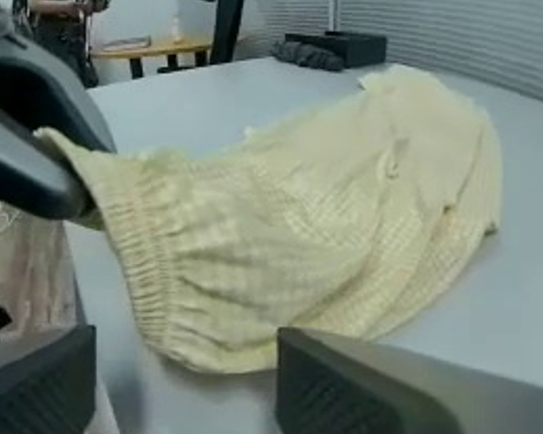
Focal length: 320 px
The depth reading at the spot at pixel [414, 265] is 22 centimetres.
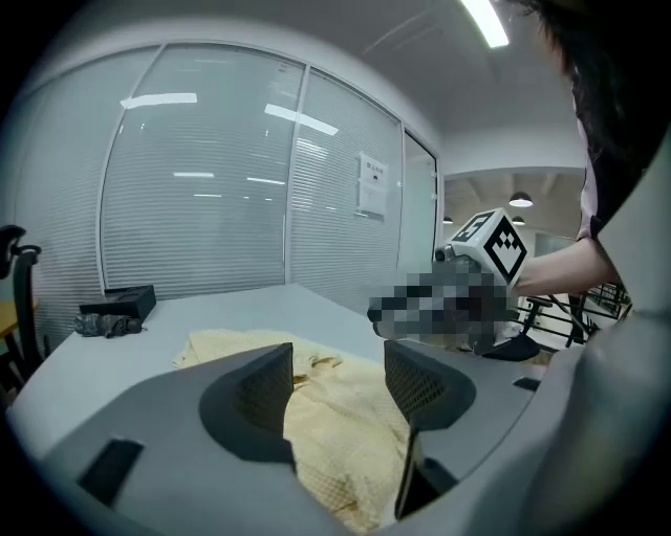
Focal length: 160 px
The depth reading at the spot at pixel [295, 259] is 93 centimetres.
